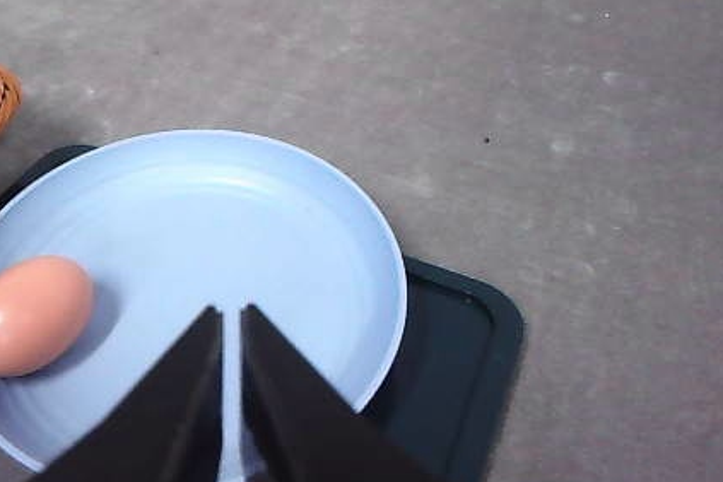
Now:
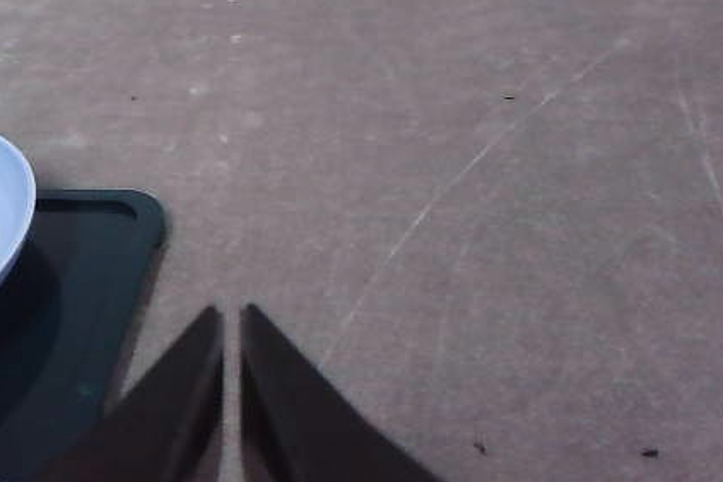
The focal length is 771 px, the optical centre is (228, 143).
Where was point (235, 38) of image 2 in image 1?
[608, 76]
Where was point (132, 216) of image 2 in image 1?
[488, 320]
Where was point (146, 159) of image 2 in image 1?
[500, 235]
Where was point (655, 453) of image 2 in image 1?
out of view
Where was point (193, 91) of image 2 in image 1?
[557, 148]
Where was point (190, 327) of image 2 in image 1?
on the gripper
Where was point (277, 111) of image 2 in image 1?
[656, 206]
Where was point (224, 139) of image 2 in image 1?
[591, 230]
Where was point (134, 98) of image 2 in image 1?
[488, 140]
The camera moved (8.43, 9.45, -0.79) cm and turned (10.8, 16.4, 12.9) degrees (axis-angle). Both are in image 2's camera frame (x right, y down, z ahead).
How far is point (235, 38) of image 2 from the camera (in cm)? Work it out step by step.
Match in image 1: (608, 76)
Lens distortion: small
Corrected for the turn = (608, 76) rotated by (-10.8, -16.4, -12.9) degrees = (355, 169)
Shift in y = 169 - 38 = 131 px
Pixels from centre = 169 - 143 = 26 px
Depth = (focal length * move down - pixels from centre * move ahead) / shift = (771 * 9.45 - 26 * (-0.79)) / 131 = (7285.95 - (-20.54)) / 131 = 7306.49 / 131 = 55.8 cm
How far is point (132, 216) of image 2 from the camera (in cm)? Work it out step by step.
Match in image 1: (488, 320)
Lens distortion: small
Corrected for the turn = (488, 320) rotated by (-10.8, -16.4, -12.9) degrees = (315, 426)
Shift in y = 426 - 216 = 210 px
Pixels from centre = 426 - 143 = 283 px
Depth = (focal length * move down - pixels from centre * move ahead) / shift = (771 * 9.45 - 283 * (-0.79)) / 210 = (7285.95 - (-223.57)) / 210 = 7509.52 / 210 = 35.8 cm
